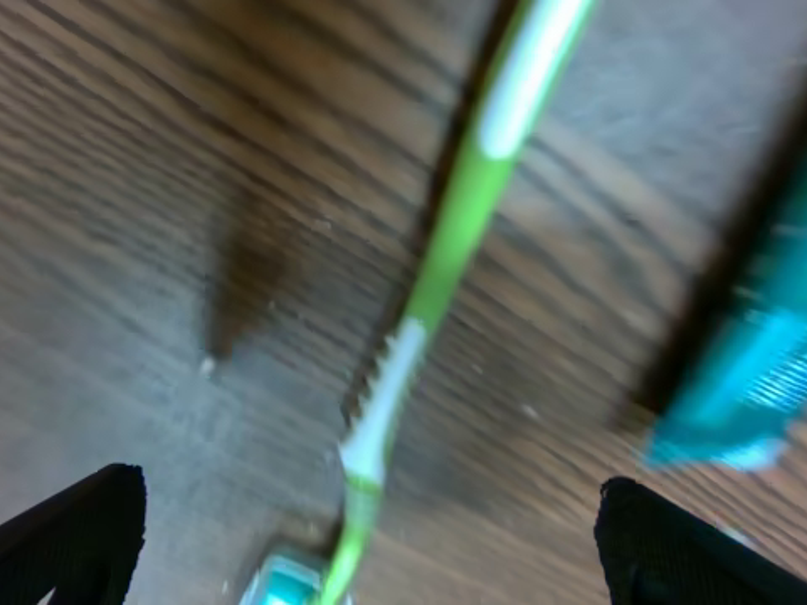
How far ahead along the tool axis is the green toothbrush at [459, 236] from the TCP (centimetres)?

1.7 cm.

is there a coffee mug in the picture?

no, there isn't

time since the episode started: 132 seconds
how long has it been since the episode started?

it's been 132 seconds.

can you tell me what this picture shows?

a blurry close-up of a wooden surface with a long green and white item that looks like a toothbrush, some shiny teal things near the edges, and two dark gripper fingers at the bottom.

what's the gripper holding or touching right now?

nothing, as far as i can see

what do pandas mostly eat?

pandas mostly eat bamboo.

